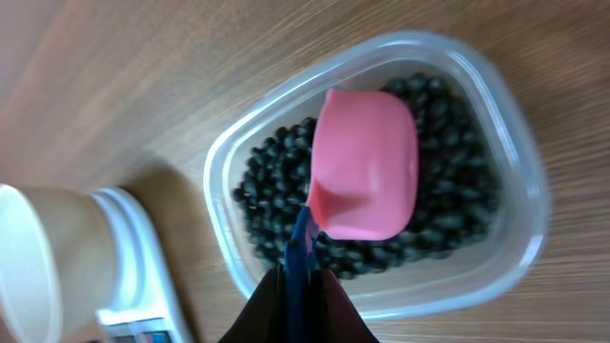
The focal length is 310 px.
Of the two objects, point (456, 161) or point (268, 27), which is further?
point (268, 27)

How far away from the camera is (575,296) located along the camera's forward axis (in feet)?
0.524

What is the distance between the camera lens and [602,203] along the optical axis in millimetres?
150

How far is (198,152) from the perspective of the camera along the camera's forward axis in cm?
29.6

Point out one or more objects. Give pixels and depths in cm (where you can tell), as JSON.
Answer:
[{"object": "clear plastic tub", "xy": [520, 191]}, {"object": "pink scoop", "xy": [367, 167], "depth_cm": 13.6}]

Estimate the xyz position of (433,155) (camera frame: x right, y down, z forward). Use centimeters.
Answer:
(6.5, -0.7, 15.3)

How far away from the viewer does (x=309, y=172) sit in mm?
169

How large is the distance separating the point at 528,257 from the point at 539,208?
0.018 m

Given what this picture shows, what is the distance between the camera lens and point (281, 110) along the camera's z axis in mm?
163

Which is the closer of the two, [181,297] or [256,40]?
[256,40]

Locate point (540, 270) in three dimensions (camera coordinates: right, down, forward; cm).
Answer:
(13.0, 5.4, 16.6)

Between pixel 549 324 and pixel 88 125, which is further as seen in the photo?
pixel 88 125

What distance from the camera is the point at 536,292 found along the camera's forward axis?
6.63 inches

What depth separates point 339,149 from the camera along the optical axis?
13.8 centimetres

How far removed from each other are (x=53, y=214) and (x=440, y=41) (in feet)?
1.086

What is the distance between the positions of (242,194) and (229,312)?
16.9cm

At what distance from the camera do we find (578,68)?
0.490ft

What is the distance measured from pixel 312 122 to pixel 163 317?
281 mm
